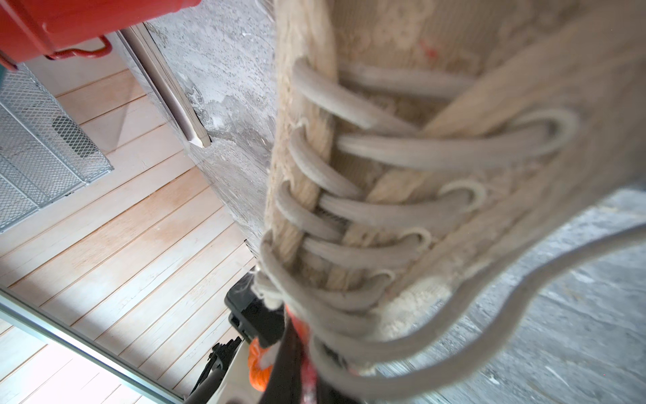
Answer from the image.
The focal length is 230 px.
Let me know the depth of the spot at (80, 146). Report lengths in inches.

15.5

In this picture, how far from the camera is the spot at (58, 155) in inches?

15.2

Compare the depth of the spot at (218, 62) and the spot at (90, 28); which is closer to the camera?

spot at (90, 28)

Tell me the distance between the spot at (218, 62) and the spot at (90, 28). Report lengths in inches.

3.3

